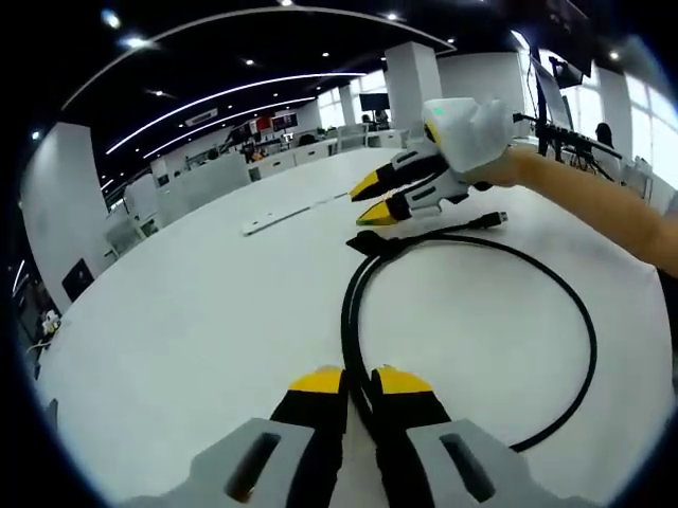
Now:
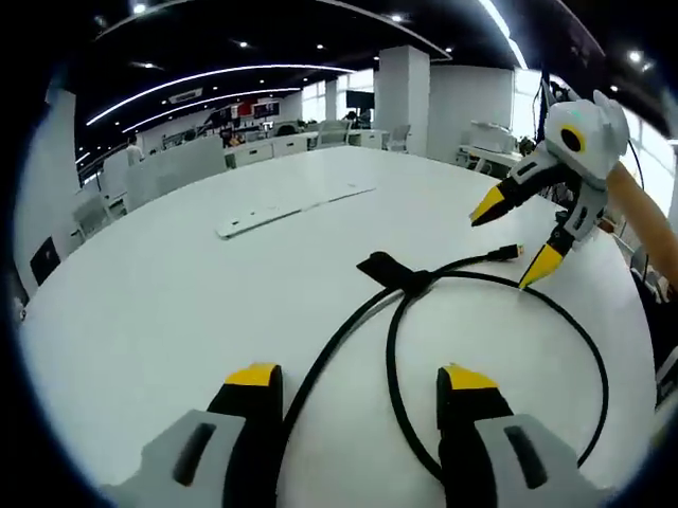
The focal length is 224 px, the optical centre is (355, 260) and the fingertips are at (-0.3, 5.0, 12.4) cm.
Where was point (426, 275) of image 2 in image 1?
[400, 242]
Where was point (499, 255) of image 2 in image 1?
[481, 223]
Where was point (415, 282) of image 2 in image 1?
[390, 248]
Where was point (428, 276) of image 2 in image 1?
[402, 243]
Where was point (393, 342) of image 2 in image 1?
[357, 307]
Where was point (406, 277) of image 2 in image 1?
[384, 247]
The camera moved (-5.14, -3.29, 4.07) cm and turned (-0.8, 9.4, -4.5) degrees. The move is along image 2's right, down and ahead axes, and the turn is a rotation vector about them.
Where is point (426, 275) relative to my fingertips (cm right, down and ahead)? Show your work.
In image 1: (400, 242)
Lens distortion: small
With the camera's turn undone = (400, 242) rotated by (0.8, -9.4, 4.5) degrees = (364, 241)
Shift in x = 364 − 426 = -62 px
Pixels from centre = 364 − 355 = 9 px
Depth = (focal length × move right − pixels from centre × move ahead) / shift = (224 × (-5.14) − 9 × 4.07) / (-62) = (-1151.36 − 36.63) / (-62) = -1187.99 / (-62) = 19.2 cm
Right of the camera ≈ 6.3 cm
Down from the camera ≈ 1.4 cm
Offset = (right, down, depth) − fingertips = (6.3, 1.4, 19.2) − (-0.3, 5.0, 12.4) = (6.6, -3.6, 6.8) cm
Between the fingers? no
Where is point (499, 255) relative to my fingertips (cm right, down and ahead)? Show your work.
In image 1: (481, 223)
Lens distortion: too large to triangulate
Depth ≈ 21.8 cm
Right of the camera ≈ 16.4 cm
Down from the camera ≈ -0.6 cm
Offset = (right, down, depth) − fingertips = (16.4, -0.6, 21.8) − (-0.3, 5.0, 12.4) = (16.7, -5.6, 9.4) cm
Between the fingers? no
